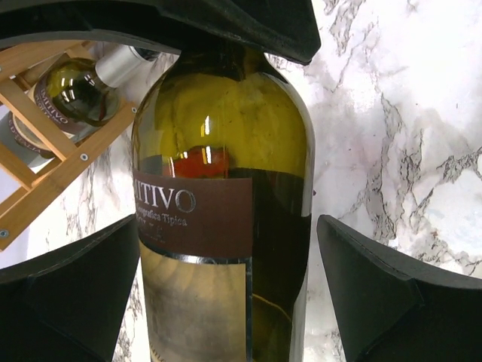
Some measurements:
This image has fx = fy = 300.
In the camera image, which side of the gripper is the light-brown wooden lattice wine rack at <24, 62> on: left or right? left
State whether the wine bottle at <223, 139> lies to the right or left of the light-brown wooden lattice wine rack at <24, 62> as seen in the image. right
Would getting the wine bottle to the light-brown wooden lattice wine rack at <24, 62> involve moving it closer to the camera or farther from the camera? farther
